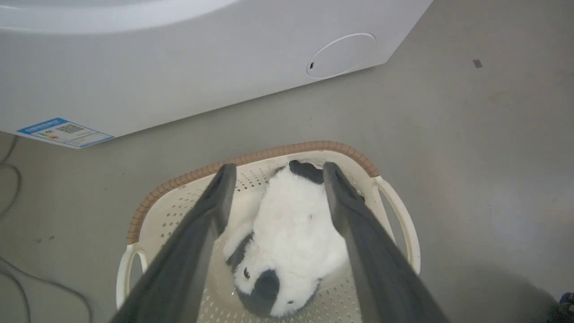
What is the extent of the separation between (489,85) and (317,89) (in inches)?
14.72

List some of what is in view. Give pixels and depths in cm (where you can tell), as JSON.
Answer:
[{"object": "plush toy", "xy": [291, 224], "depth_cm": 27.1}, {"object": "basket", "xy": [269, 152]}]

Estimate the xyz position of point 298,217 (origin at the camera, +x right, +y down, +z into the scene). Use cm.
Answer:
(1.7, 7.6, 27.3)

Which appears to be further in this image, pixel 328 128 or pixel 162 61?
pixel 328 128

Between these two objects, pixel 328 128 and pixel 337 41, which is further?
pixel 328 128

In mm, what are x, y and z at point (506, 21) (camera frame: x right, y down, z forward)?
(524, -322, 483)

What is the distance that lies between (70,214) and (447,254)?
2.330ft

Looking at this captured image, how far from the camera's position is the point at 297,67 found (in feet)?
1.141

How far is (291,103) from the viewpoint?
0.447 m

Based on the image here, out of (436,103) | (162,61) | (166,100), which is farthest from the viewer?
(436,103)

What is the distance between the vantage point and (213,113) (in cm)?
44.4

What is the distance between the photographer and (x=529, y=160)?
41.4 centimetres

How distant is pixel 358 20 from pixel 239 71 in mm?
173

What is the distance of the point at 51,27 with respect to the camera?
0.591ft

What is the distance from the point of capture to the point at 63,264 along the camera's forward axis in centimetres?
39.3

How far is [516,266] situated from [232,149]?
567 millimetres

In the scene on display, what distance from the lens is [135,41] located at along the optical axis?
0.710 ft

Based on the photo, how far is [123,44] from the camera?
0.712ft
